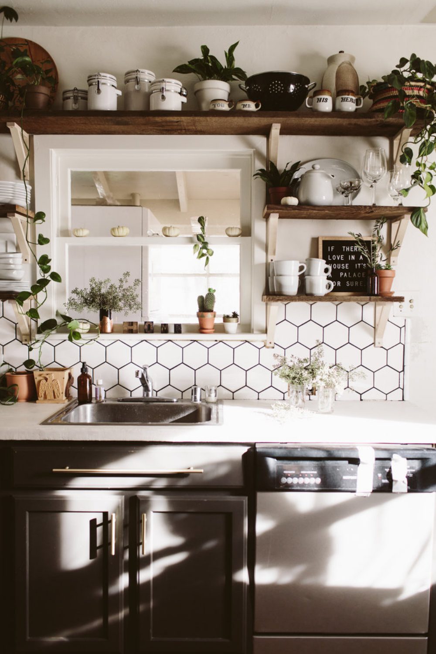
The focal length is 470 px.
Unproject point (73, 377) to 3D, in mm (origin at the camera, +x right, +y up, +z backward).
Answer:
(-737, -258, -2387)

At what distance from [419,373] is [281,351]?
71 cm

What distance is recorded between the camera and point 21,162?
225 cm

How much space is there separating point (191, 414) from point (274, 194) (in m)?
1.10

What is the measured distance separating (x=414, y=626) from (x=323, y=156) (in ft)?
6.73

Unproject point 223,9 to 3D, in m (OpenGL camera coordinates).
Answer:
(0.02, 1.47, -2.16)

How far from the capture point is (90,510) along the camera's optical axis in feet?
5.73

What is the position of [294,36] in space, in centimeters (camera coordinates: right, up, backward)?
(38, 143, -229)

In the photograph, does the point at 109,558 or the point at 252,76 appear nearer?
the point at 109,558

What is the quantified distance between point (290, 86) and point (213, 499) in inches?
70.5

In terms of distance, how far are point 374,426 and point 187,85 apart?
1824 millimetres

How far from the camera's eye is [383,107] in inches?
82.8

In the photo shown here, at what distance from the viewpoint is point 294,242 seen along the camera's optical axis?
2324mm

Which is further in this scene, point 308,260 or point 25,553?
point 308,260

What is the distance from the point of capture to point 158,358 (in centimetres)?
238

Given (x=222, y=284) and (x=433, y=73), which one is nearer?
(x=433, y=73)

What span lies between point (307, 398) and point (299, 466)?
2.02 feet

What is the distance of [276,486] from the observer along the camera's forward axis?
1.73 metres

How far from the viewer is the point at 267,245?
2252mm

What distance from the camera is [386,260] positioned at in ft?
7.55

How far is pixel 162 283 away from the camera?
2.40 metres
